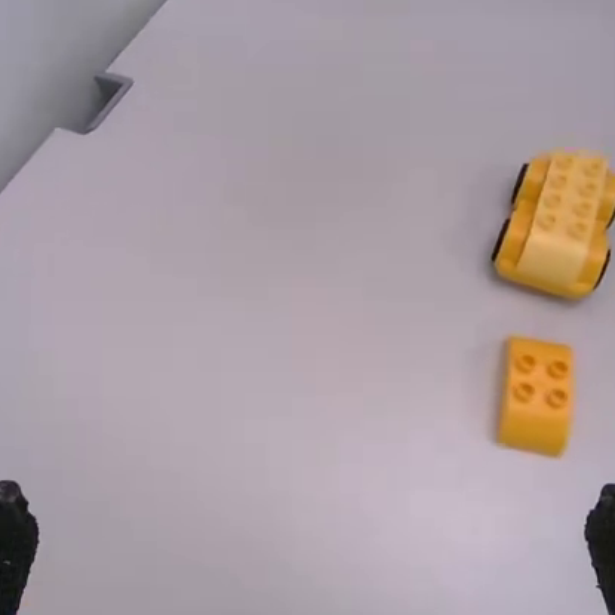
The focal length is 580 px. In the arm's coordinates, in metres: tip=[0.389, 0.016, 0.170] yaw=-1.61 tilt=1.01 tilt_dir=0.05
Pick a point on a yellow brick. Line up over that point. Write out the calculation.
Yellow brick: pixel (537, 390)
Where the gripper would land: (365, 608)
Gap right in the image ~ 0.093 m
Gap up in the image ~ 0.097 m
Image right, in the arm's axes = (cos(yaw), sin(yaw)) = (cos(-1.61), sin(-1.61)) = (-0.039, -0.999)
Image up, in the arm's axes = (-sin(yaw), cos(yaw)) = (0.999, -0.039)
Move = gap right * image right + gap up * image up = 0.093 * (-0.039, -0.999) + 0.097 * (0.999, -0.039) = (0.093, -0.097) m
Target = tip + move = (0.389, 0.016) + (0.093, -0.097) = (0.482, -0.081) m
Distance to move = sqrt(0.093**2 + (-0.097)**2) = 0.134 m
Already lined up (within 0.02 m)? 0.134 >= 0.02, so no
